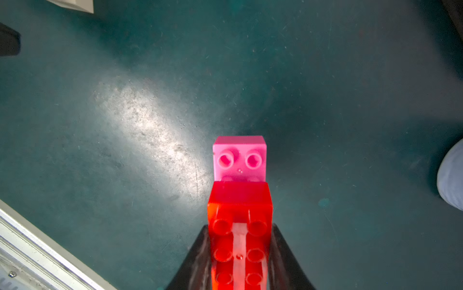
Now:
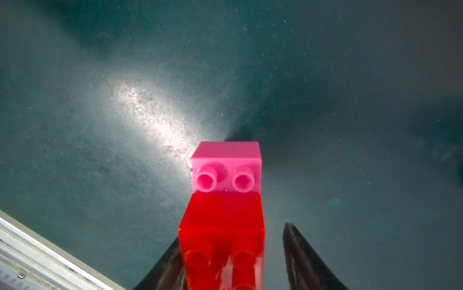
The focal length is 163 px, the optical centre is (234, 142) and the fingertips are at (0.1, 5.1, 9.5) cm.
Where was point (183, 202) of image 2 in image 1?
[188, 199]
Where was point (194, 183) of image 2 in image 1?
[215, 164]
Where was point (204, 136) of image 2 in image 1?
[213, 138]
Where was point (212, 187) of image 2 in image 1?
[230, 166]
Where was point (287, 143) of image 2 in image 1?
[284, 146]
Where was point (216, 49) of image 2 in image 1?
[229, 65]
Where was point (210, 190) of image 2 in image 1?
[229, 168]
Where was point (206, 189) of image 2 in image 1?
[225, 167]
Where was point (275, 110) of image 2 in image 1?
[275, 117]
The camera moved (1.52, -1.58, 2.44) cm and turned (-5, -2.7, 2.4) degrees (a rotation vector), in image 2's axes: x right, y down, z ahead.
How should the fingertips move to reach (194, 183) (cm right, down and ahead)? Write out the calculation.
Match in image 1: (215, 164)
Lens distortion: small
Corrected for the turn = (215, 164) rotated by (5, 2.7, -2.4) degrees = (224, 150)
Disparity in y = 150 − 183 = -33 px
Pixels from centre = 150 − 142 = 8 px
Depth = (focal length × move down − pixels from centre × move ahead) / disparity = (163 × (-1.58) − 8 × 2.44) / (-33) = (-257.54 − 19.52) / (-33) = -277.06 / (-33) = 8.4 cm
Right of the camera = (x − centre x) × depth / focal length = (194 − 234) × 8.4 / 163 = -2.1 cm
Down from the camera = (y − centre y) × depth / focal length = (183 − 142) × 8.4 / 163 = 2.1 cm
From the fingertips = (right, down, depth) − fingertips = (-2.1, 2.1, 8.4) − (0.1, 5.1, 9.5) = (-2.2, -3.0, -1.1) cm
Between the fingers? no
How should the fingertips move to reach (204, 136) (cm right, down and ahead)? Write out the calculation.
Match in image 1: (213, 138)
Lens distortion: small
Corrected for the turn = (213, 138) rotated by (5, 2.7, -2.4) degrees = (220, 124)
Disparity in x = 220 − 204 = 16 px
Pixels from centre = 220 − 234 = -14 px
Depth = (focal length × move right − pixels from centre × move ahead) / disparity = (163 × 1.52 − (-14) × 2.44) / 16 = (247.76 − (-34.16)) / 16 = 281.92 / 16 = 17.6 cm
Right of the camera = (x − centre x) × depth / focal length = (204 − 234) × 17.6 / 163 = -3.2 cm
Down from the camera = (y − centre y) × depth / focal length = (136 − 142) × 17.6 / 163 = -0.6 cm
From the fingertips = (right, down, depth) − fingertips = (-3.2, -0.6, 17.6) − (0.1, 5.1, 9.5) = (-3.3, -5.7, 8.1) cm
Between the fingers? no
